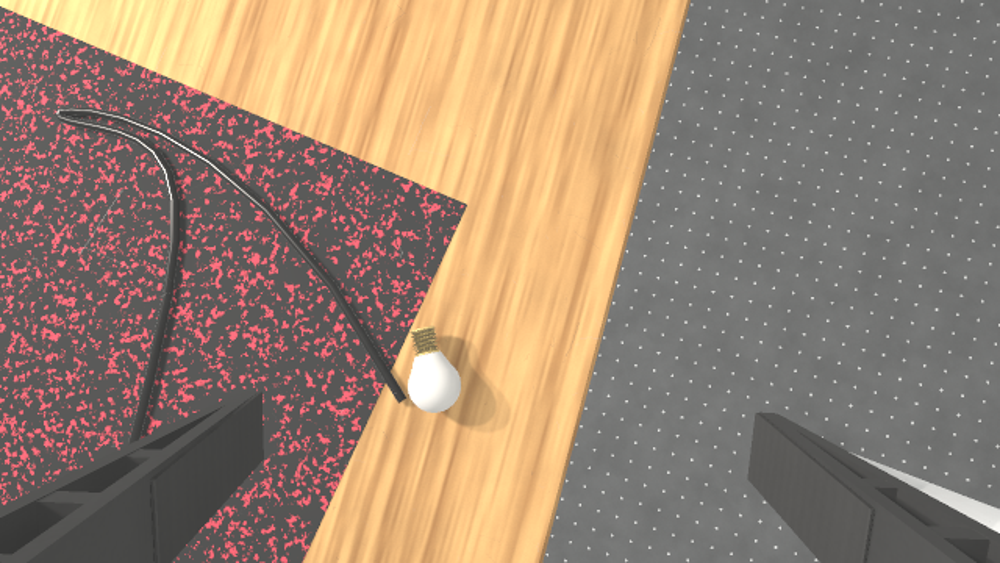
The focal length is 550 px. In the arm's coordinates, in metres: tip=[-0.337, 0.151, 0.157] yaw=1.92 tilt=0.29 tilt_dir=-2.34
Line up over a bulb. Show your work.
Bulb: pixel (432, 374)
Spot straight below the gripper: (543, 379)
Error right in the image ≈ -0.056 m
Error up in the image ≈ 0.001 m
Image right, in the arm's axes = (cos(yaw), sin(yaw)) = (cos(1.92), sin(1.92)) = (-0.342, 0.940)
Image up, in the arm's axes = (-sin(yaw), cos(yaw)) = (-0.940, -0.342)
Move = error right × image right + error up × image up = -0.056 × (-0.342, 0.940) + 0.001 × (-0.940, -0.342) = (0.018, -0.053) m
New position = tip + move = (-0.337, 0.151) + (0.018, -0.053) = (-0.319, 0.098) m
Length of the move = √(0.018² + (-0.053)²) = 0.056 m
Lined up to begin with (within 0.02 m)? 0.056 ≥ 0.02, so no
